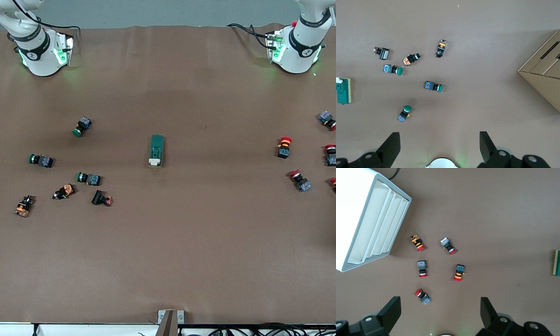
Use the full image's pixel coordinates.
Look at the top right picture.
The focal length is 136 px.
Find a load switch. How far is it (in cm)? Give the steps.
Pixel: (343, 91)
Endpoints: (342, 78), (344, 104)
Apparent size = sqrt((344 - 342)**2 + (104 - 78)**2) = 26 px
Real size ~ 12.4 cm
Distance from the camera = focal length * real size / apparent size = 136 * 12.4 / 26 = 64.9 cm
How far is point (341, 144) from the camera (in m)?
0.713
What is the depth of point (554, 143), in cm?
67.9
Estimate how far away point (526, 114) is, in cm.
65.4
